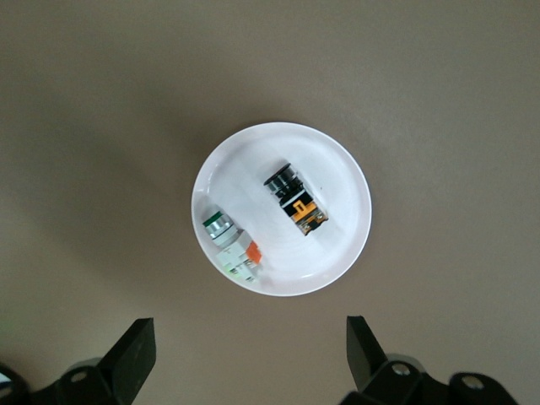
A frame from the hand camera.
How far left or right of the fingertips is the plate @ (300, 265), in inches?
1.7 inches right
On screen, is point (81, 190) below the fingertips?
no
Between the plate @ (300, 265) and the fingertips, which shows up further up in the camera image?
the plate @ (300, 265)
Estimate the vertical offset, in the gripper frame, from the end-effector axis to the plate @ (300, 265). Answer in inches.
1.2 inches down
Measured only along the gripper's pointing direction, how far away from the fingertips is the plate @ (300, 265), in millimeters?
194 millimeters
